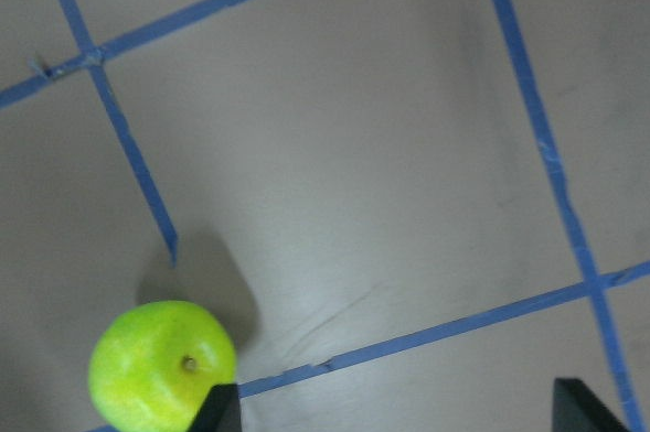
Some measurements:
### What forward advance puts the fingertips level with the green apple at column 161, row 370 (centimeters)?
Roughly 12.0 centimeters

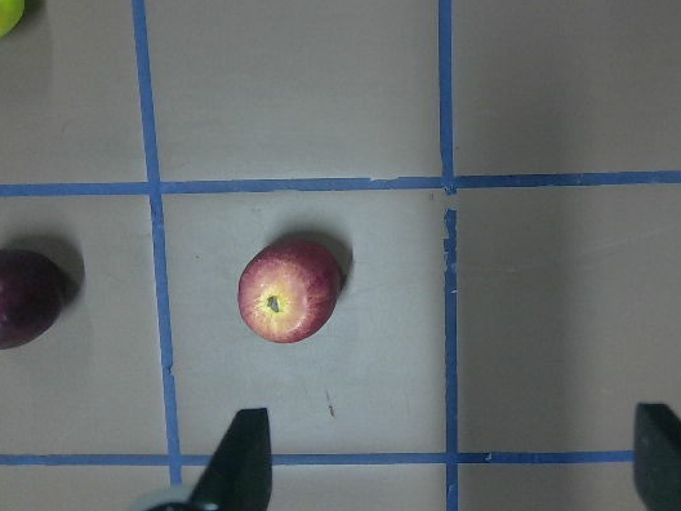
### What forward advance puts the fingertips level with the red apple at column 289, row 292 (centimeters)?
Roughly 27.0 centimeters

